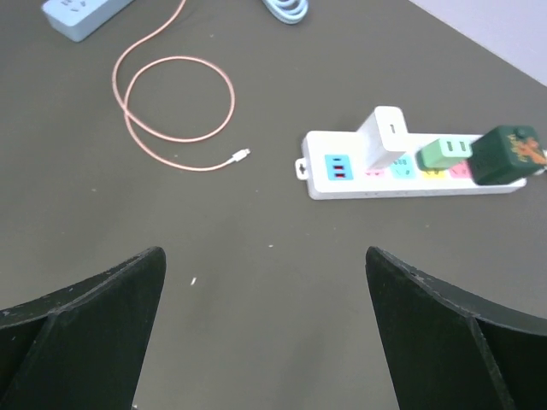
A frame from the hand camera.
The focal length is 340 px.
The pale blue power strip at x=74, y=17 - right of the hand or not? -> No.
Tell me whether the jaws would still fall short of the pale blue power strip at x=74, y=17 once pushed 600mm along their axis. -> No.
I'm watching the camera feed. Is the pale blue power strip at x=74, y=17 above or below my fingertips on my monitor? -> Above.
